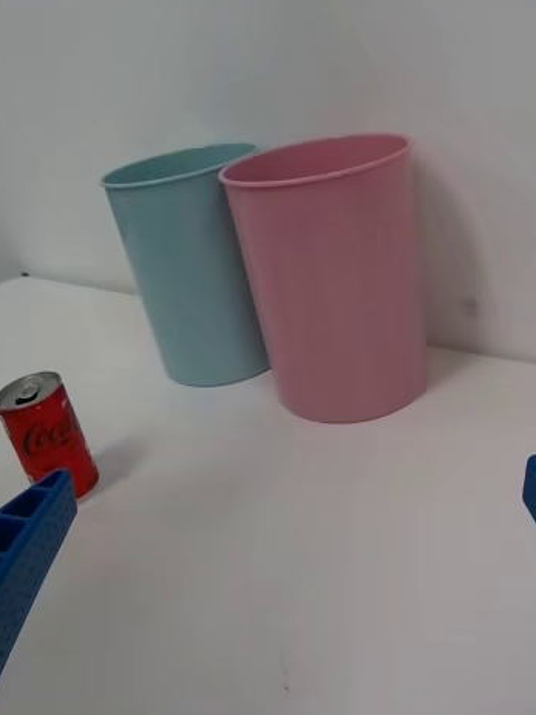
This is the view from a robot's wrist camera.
Input: What is the distance between the light blue bin at (189, 264) and the pink bin at (334, 274), measured point to point?
Output: 6.5 inches
Input: Answer this for the image: the can at (45, 434) closer to the camera than the surface at (48, 294)? Answer yes or no.
Output: Yes
Input: Between the light blue bin at (189, 264) and the pink bin at (334, 274), which is nearer the lens?
Output: The pink bin
Input: From where the camera sits, does the surface at (149, 646) lie nearer than the surface at (453, 686)? Answer yes or no.
Output: No
Input: What's the camera's distance to the surface at (532, 548)?
Output: 15.2 inches
Input: Does the surface at (206, 698) appear closer to the camera than the surface at (238, 277) in this picture? Answer yes or no.
Output: Yes
Input: Based on this photo, what's the distance between the surface at (48, 294) and the can at (45, 434)?
Output: 23.5 inches
Input: How far off is the surface at (153, 277) from whoever took this picture?
Output: 23.5 inches
